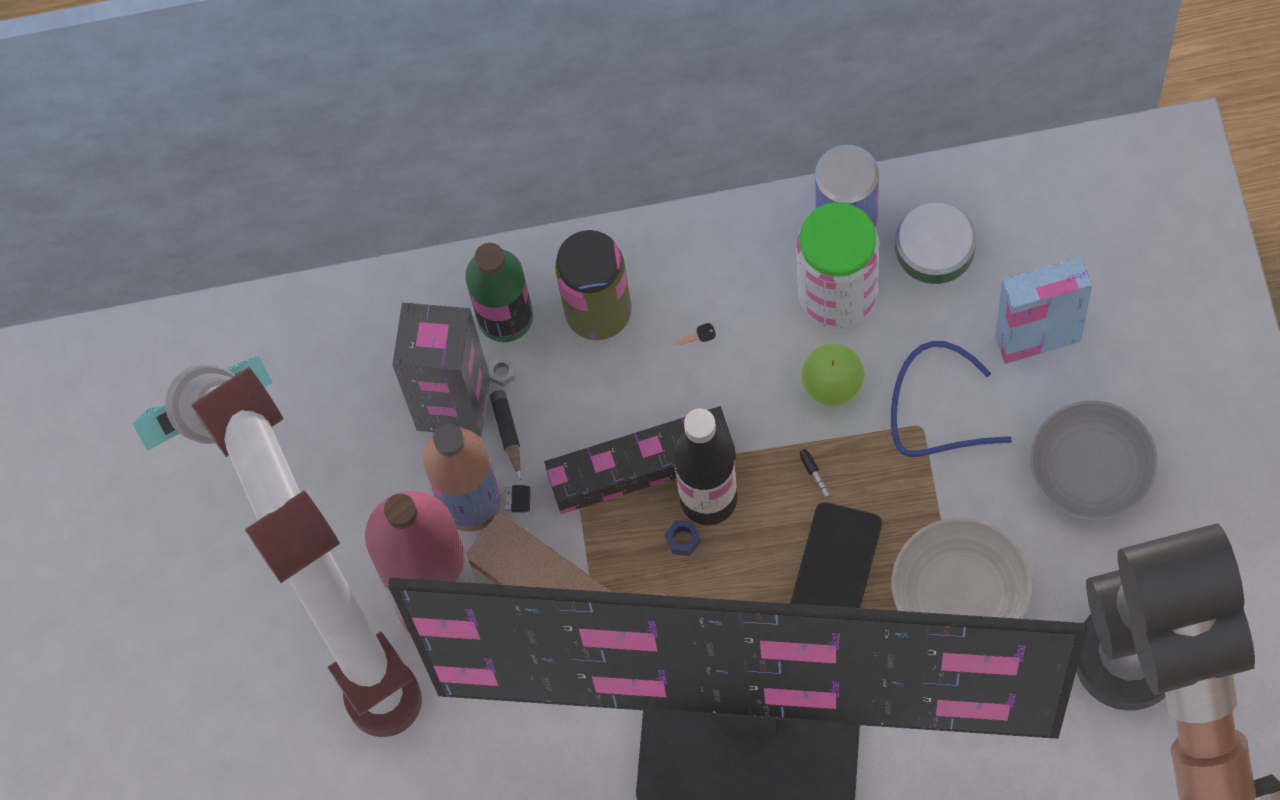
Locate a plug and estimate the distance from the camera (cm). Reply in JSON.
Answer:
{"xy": [518, 498], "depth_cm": 331.4}

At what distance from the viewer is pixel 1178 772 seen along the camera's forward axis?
290.8 centimetres

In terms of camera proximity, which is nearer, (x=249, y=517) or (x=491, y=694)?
(x=491, y=694)

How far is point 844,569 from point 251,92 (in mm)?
807

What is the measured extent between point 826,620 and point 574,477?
1.911 feet

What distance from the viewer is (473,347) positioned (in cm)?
323.2

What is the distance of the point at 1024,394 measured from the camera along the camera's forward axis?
10.924 feet

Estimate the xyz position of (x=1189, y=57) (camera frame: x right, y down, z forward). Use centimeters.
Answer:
(71.7, -44.7, 415.1)

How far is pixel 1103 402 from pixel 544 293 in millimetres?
603

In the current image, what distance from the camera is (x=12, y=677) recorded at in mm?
3287

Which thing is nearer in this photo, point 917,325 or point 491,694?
point 491,694

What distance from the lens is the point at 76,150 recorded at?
3430mm

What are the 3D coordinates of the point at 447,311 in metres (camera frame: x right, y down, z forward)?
(-0.193, -0.089, 3.187)

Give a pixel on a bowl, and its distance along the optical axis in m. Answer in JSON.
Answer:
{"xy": [1093, 460], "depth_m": 3.296}

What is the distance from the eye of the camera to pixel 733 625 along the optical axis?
280.0 centimetres

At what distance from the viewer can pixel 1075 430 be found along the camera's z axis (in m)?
3.31

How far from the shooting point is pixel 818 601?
3256 mm

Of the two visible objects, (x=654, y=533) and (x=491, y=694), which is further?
(x=654, y=533)

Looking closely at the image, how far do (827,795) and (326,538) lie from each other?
2.101 ft
